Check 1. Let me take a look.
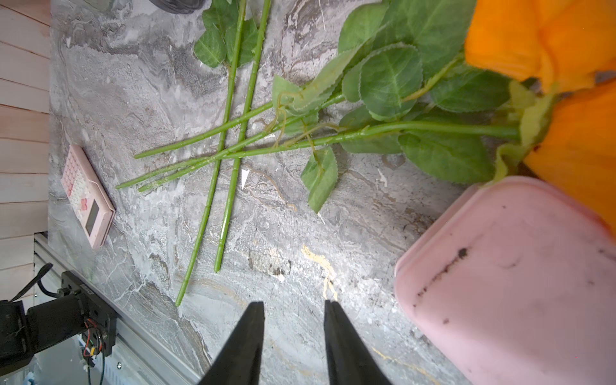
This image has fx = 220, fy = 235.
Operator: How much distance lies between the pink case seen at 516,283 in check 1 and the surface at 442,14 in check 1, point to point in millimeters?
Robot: Roughly 120 millimeters in a straight line.
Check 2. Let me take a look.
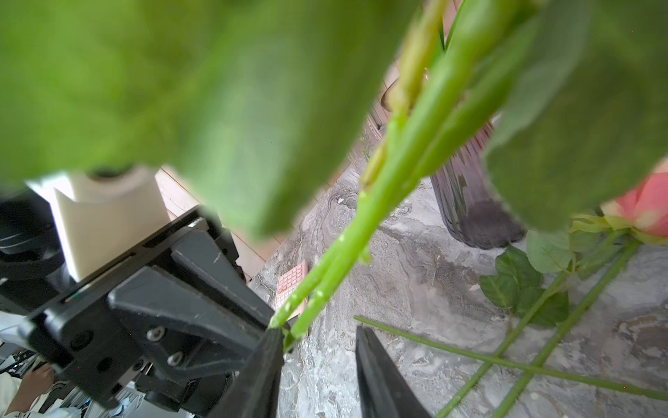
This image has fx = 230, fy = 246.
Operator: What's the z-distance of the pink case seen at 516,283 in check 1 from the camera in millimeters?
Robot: 100 millimeters or so.
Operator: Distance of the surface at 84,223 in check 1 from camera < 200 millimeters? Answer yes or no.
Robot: No.
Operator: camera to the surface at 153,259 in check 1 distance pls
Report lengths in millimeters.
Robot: Close to 293 millimeters.
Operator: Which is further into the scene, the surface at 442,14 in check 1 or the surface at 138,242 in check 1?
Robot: The surface at 138,242 in check 1 is the more distant one.
